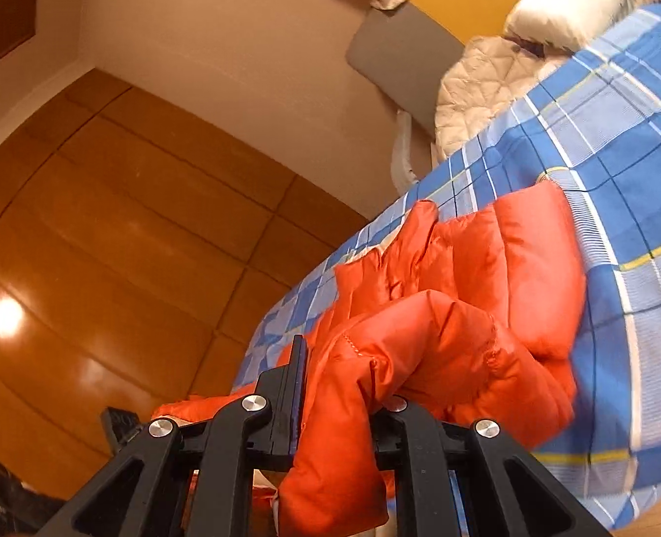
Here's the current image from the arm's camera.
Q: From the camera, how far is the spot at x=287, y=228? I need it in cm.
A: 169.0 cm
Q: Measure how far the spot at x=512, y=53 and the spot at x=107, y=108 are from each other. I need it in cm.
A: 209.9 cm
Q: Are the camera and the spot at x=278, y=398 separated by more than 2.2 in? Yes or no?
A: yes
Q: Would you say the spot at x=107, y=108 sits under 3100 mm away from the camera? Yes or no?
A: yes
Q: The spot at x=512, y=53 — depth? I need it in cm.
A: 60.6 cm
